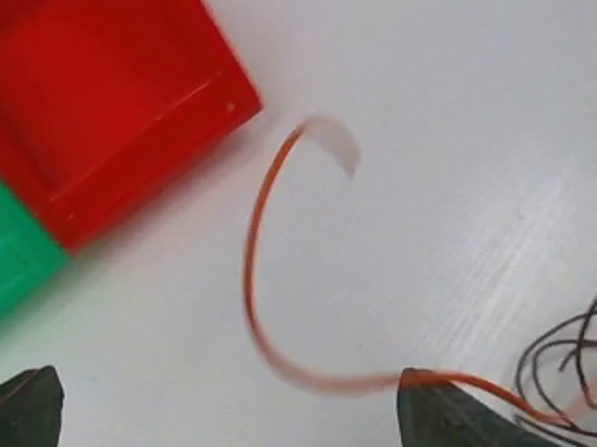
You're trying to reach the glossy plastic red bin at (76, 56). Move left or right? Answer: left
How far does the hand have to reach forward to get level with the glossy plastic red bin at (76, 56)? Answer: approximately 28.8 cm
